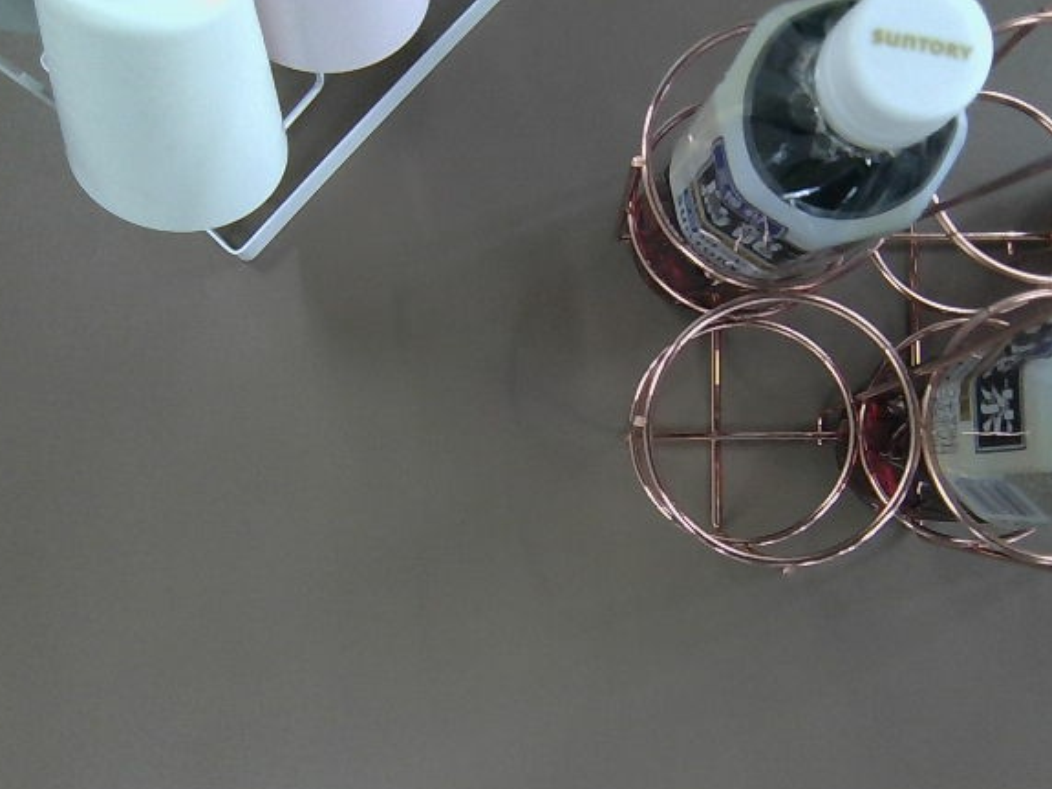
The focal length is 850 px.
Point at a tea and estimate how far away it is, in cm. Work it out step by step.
Pixel: (842, 132)
Edge pixels: (735, 61), (933, 193)
Span in pixels = √((933 - 735)² + (193 - 61)²) = 238 px
Actual span ≈ 6.5 cm
Distance = focal length × actual span / span in pixels = 850 × 6.5 / 238 = 23.2 cm
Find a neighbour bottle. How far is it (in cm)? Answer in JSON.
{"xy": [1043, 429], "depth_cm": 21.7}
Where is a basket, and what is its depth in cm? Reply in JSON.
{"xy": [743, 432], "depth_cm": 37.0}
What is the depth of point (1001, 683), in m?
0.365
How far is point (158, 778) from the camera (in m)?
0.378
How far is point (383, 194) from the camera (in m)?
0.379
